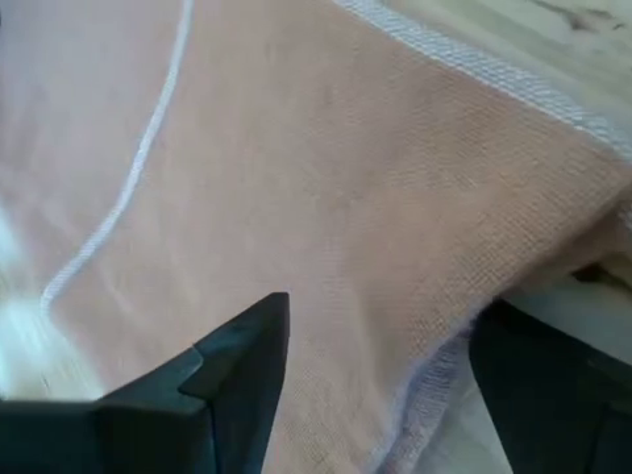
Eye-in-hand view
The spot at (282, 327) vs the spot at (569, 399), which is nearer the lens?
The spot at (569, 399).
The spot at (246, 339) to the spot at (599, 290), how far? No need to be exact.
3 in.
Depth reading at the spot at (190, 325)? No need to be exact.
6 in.
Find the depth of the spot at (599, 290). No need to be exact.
3 in.
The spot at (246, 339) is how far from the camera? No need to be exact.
3 in.
